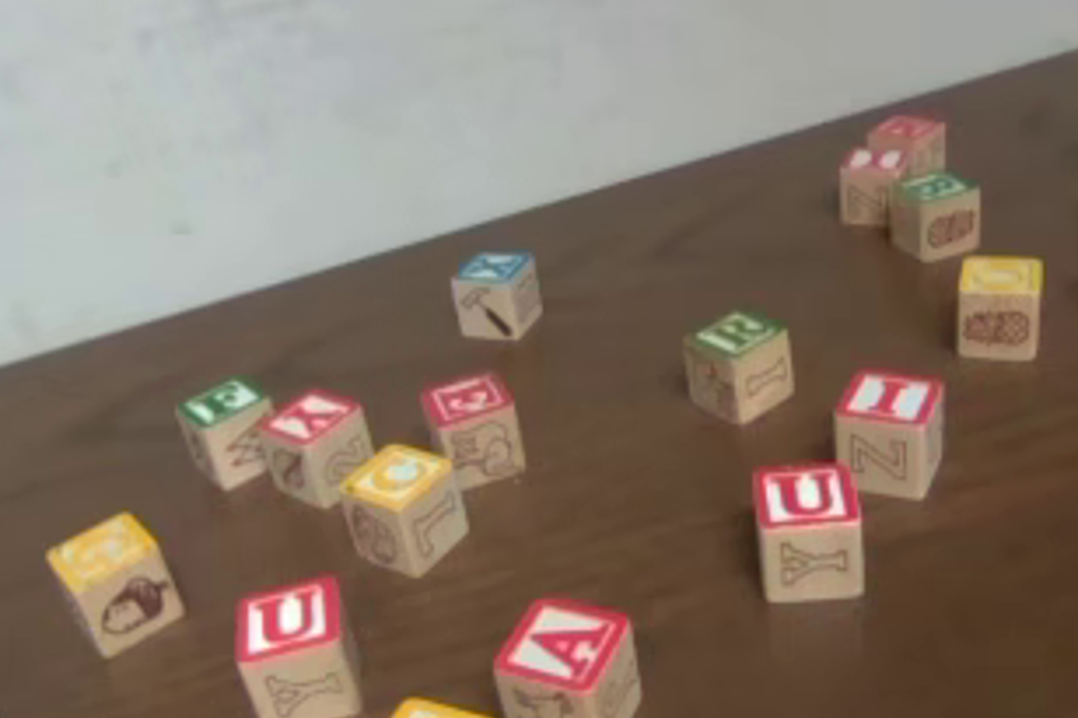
A gripper closing on the green-lettered cube at x=740, y=348 needs an opening of about 0.039 m.
